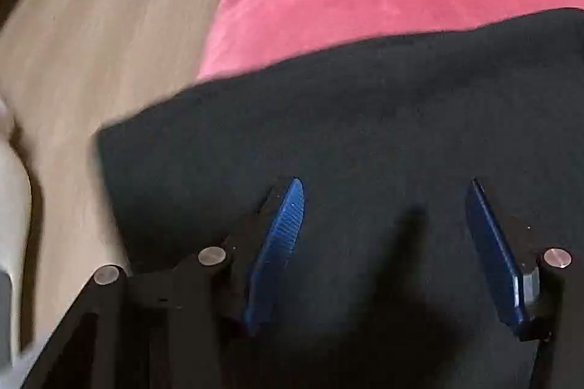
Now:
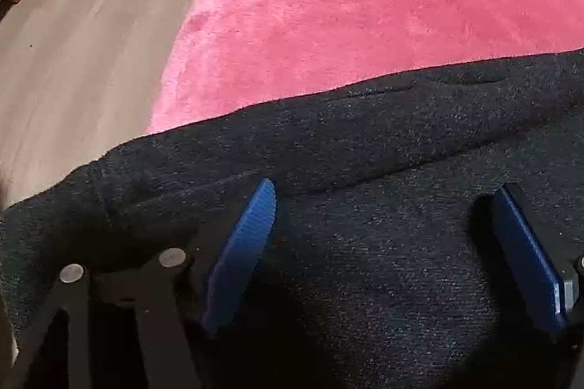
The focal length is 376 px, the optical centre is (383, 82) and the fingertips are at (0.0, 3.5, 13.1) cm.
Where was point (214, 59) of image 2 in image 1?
[246, 27]
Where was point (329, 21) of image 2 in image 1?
[326, 3]
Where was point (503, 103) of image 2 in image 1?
[433, 70]
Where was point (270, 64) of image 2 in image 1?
[285, 31]
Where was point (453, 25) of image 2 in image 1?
[415, 8]
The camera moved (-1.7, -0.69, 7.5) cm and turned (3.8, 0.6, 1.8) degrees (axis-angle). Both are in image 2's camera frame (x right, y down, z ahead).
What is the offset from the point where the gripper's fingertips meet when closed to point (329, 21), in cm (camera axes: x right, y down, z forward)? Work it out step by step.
Same point in image 1: (326, 3)
Lens distortion: small
Without the rotation = (326, 3) rotated by (-3.8, -0.6, -1.8) degrees = (321, 30)
Parallax in y = 30 - 21 = 9 px, too small to triangulate
Depth ~ 16.6 cm
Right of the camera = (x - centre x) * depth / focal length = (329 - 383) * 16.6 / 376 = -2.4 cm
Down from the camera = (y - centre y) * depth / focal length = (21 - 82) * 16.6 / 376 = -2.7 cm
Offset = (right, down, depth) - fingertips = (-2.4, -2.7, 16.6) - (0.0, 3.5, 13.1) = (-2.4, -6.2, 3.5) cm
Between the fingers? no
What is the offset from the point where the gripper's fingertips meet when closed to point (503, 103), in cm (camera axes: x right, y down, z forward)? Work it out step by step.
Same point in image 1: (433, 70)
Lens distortion: too large to triangulate
Depth ~ 13.7 cm
Right of the camera ~ 4.6 cm
Down from the camera ~ 0.8 cm
Offset = (right, down, depth) - fingertips = (4.6, 0.8, 13.7) - (0.0, 3.5, 13.1) = (4.6, -2.7, 0.6) cm
Between the fingers? no
